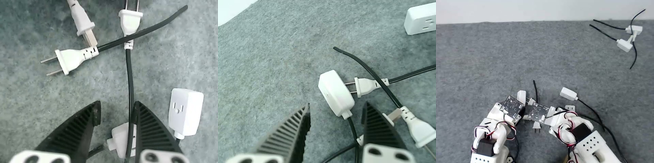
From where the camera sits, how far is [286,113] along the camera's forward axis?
0.21 metres

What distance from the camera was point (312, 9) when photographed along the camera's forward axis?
292 mm

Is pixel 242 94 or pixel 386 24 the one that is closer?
pixel 386 24

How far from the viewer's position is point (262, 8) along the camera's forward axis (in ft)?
1.15

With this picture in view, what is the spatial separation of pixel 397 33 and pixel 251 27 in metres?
0.29

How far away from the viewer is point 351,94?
0.19m

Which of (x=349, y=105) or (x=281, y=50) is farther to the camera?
(x=281, y=50)

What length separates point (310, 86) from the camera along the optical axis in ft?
0.71

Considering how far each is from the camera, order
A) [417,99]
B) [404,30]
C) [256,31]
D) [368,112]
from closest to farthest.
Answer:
[368,112], [417,99], [404,30], [256,31]

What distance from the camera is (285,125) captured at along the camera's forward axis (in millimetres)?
97

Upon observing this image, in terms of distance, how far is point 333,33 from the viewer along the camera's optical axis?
0.25 meters

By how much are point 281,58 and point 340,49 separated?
0.10 meters

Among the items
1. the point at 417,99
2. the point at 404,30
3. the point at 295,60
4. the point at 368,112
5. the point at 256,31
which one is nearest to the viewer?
the point at 368,112

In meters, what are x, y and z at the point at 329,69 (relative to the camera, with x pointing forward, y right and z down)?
(0.218, 0.004, -0.017)

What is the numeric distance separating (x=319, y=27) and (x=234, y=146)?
0.731 ft

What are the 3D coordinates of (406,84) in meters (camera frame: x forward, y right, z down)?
(0.177, 0.092, 0.003)

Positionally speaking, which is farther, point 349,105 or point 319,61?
point 319,61

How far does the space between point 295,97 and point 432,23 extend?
0.20 m

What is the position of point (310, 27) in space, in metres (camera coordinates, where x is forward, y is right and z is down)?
(0.270, -0.028, -0.096)

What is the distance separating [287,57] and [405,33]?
0.18 meters

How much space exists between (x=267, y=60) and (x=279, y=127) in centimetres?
19.9

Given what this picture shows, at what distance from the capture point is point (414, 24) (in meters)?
0.18

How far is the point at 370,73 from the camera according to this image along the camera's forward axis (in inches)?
7.61
